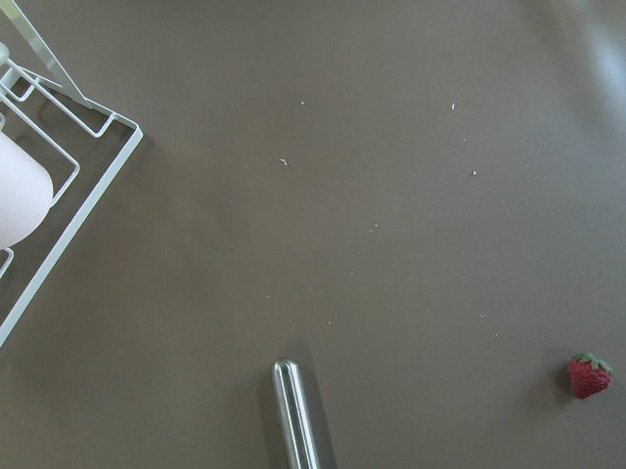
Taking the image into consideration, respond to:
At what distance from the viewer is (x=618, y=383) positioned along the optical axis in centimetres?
38.2

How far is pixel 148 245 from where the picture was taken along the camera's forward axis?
0.383 meters

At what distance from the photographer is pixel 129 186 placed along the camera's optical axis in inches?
15.58

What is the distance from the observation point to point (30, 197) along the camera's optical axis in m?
0.284

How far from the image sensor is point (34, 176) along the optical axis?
0.289 metres

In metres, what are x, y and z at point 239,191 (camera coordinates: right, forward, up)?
(-0.066, 0.402, 0.040)

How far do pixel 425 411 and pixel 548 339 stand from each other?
124mm

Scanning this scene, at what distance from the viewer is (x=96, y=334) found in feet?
1.182

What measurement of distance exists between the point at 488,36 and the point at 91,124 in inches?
15.74

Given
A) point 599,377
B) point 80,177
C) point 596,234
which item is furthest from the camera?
point 596,234

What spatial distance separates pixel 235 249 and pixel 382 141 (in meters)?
0.171

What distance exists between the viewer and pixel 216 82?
0.430 metres

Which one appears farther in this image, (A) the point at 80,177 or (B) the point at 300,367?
(A) the point at 80,177

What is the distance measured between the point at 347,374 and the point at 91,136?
0.304 meters

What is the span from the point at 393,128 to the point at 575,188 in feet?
0.594

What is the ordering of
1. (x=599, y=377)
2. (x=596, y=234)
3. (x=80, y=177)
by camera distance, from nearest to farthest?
(x=599, y=377), (x=80, y=177), (x=596, y=234)

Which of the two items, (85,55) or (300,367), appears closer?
(300,367)

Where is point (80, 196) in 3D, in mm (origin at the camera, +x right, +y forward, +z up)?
(-198, 387, 34)

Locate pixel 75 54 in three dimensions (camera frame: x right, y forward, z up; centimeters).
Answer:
(-22.4, 42.7, 17.3)

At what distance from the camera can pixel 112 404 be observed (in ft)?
1.139

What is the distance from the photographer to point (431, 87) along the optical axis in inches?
17.63

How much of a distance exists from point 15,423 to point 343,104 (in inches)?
14.97
